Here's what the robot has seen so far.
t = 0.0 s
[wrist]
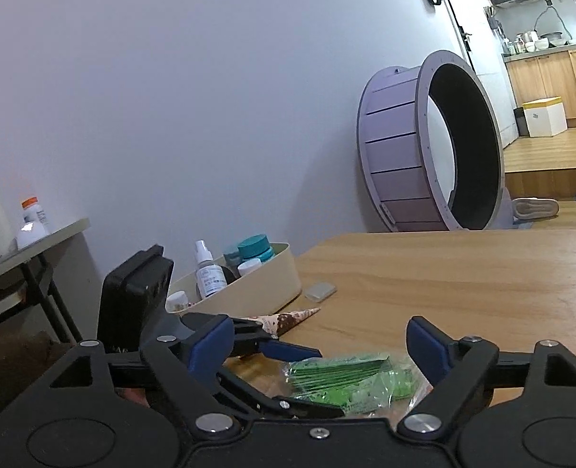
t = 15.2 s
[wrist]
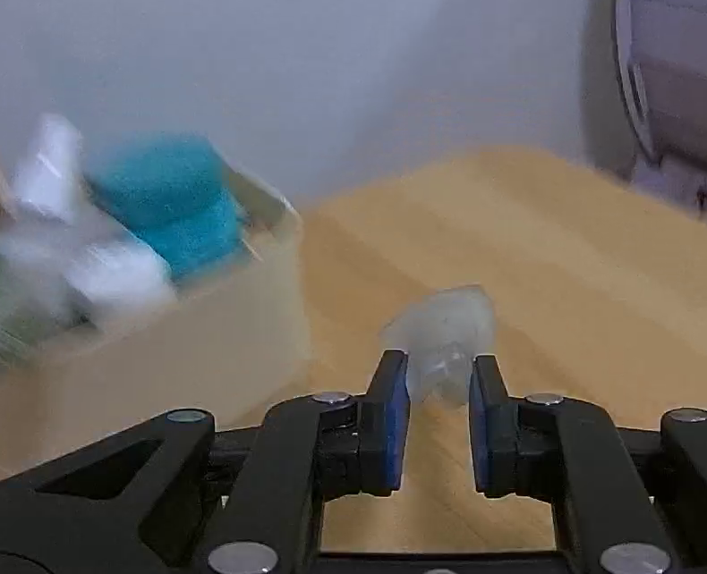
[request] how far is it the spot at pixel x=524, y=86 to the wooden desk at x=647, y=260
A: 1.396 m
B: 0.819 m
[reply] B
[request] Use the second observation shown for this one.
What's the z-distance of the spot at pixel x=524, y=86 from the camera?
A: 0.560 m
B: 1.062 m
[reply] B
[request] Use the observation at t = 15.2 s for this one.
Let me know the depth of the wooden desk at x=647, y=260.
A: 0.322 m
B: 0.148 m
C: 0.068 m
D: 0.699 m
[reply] A
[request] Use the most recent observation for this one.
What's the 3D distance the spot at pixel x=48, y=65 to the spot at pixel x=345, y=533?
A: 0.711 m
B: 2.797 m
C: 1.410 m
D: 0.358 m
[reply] A
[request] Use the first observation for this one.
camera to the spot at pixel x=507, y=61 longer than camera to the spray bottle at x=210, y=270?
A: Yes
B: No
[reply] A
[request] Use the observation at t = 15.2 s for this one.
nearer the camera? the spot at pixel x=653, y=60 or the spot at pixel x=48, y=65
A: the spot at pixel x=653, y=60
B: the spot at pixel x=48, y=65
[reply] B
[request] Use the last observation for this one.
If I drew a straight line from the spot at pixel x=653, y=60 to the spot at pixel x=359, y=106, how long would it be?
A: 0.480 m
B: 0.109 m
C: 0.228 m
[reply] A
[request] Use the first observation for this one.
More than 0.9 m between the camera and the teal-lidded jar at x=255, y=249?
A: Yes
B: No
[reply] B
